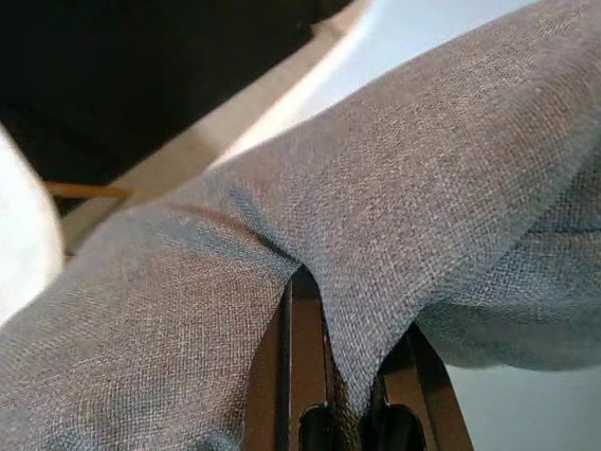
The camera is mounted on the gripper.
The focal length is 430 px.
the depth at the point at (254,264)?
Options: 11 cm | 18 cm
11 cm
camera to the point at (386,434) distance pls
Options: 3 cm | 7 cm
7 cm
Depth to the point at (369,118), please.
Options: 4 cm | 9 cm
9 cm
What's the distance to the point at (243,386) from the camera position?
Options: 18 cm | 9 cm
9 cm
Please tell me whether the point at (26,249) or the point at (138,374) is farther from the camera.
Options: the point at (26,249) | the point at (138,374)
the point at (26,249)
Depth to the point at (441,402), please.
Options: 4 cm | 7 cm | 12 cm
7 cm
